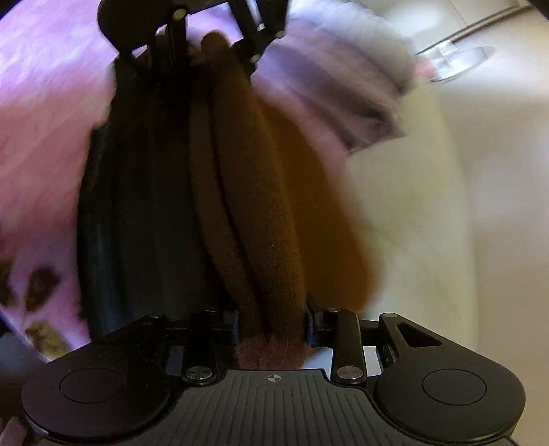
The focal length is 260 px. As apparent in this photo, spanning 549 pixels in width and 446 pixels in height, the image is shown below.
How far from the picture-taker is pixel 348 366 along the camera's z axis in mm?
62

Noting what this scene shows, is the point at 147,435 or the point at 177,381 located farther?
the point at 177,381

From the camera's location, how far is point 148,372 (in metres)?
0.054

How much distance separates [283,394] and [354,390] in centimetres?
1.7

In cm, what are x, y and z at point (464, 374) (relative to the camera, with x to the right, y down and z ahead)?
(4.9, 3.6, 4.7)

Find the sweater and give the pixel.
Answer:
(254, 191)

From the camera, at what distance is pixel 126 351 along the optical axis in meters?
0.060

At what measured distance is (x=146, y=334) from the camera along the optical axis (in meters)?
0.075

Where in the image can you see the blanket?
(45, 147)

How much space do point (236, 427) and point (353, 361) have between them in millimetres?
37

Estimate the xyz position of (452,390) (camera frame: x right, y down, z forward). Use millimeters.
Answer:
(42, 37, 43)

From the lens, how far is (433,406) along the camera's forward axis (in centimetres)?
4.0

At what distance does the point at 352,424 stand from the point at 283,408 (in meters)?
0.015

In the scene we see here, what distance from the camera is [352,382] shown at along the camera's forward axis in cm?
5.5

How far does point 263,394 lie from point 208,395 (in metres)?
0.013

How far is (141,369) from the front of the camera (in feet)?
0.178

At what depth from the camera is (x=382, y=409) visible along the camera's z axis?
0.145 feet
